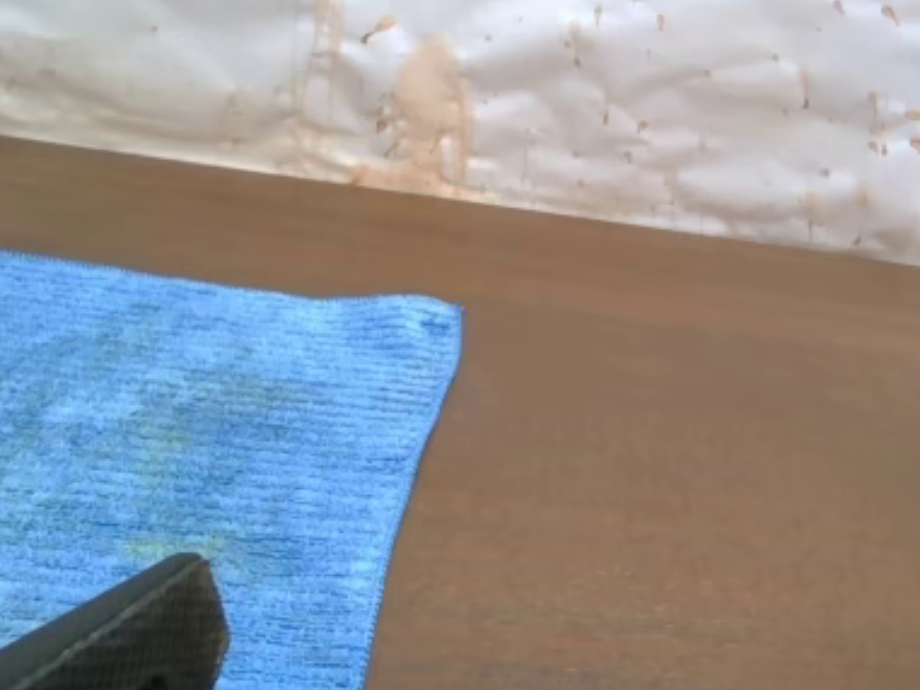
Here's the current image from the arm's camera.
Query: How far is the cloth @ x=95, y=418 from the end of the gripper fingers? (in inches) Tell me briefly.
Result: Estimated at 12.9 inches.
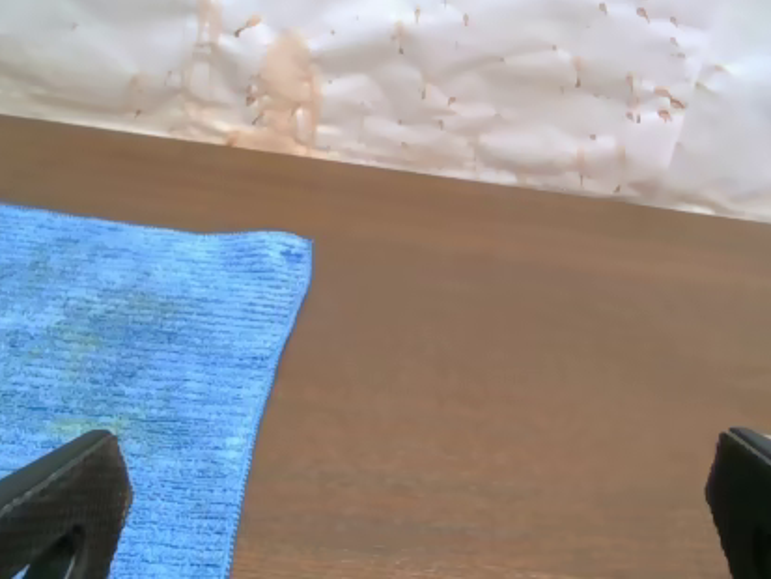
Query: How far is the cloth @ x=28, y=325 from the end of the gripper fingers? (in inches) Tell me briefly.
Result: Estimated at 12.9 inches.
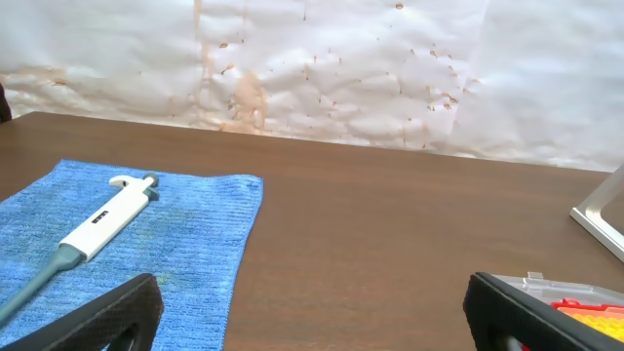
Query: How far is the cloth @ x=180, y=242 from the end of the gripper fingers? (in inches) Tell me briefly.
Result: Estimated at 11.1 inches.
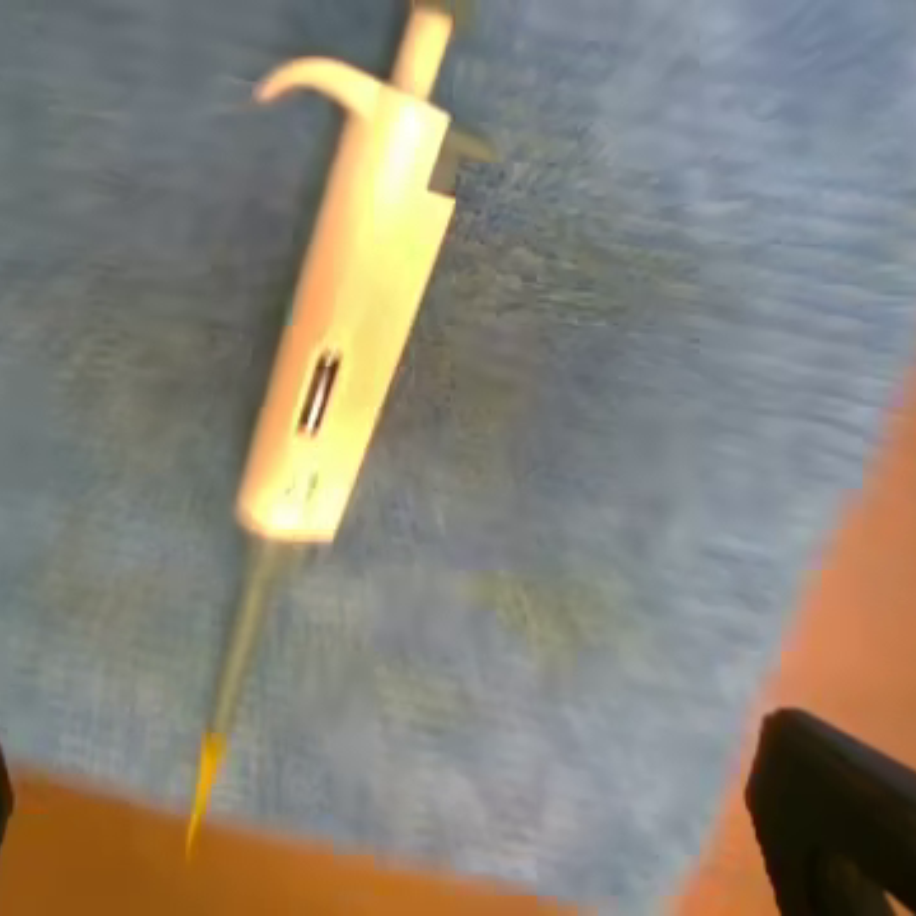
Query: How far is the cloth @ x=716, y=227 from the end of the gripper fingers? (in inches) Tell me briefly.
Result: Estimated at 7.6 inches.
